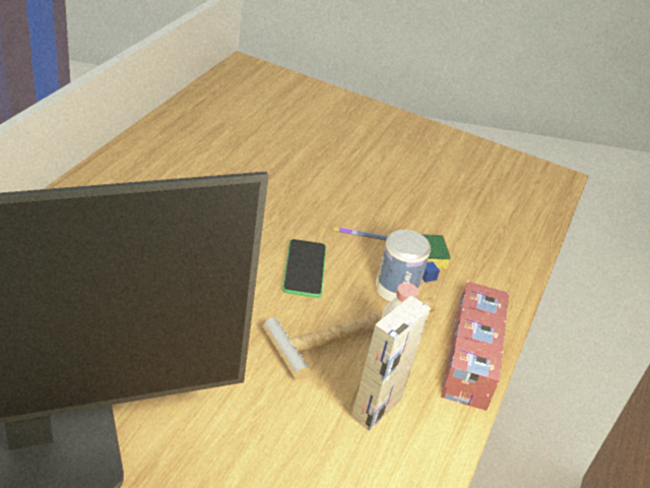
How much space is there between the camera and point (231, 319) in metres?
1.013

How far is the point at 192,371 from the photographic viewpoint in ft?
3.452

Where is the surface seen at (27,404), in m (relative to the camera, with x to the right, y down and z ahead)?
(-0.365, 0.196, 0.991)

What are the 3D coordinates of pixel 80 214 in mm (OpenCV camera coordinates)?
(-252, -31, 835)

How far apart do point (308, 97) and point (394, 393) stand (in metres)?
0.913

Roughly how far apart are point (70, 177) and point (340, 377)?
667mm

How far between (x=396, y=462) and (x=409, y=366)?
134mm

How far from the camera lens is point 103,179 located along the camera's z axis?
1.534 meters

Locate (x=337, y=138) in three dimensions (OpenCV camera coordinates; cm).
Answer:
(2.8, -22.9, 176.3)

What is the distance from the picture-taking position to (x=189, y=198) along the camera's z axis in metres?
0.869

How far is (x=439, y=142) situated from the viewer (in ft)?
5.936

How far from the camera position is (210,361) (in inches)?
41.38

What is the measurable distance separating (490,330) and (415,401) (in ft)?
0.528

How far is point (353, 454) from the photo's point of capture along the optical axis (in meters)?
1.134

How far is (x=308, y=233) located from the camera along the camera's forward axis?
1.498 m

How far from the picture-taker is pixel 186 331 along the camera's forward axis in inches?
39.38

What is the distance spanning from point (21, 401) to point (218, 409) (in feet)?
0.932
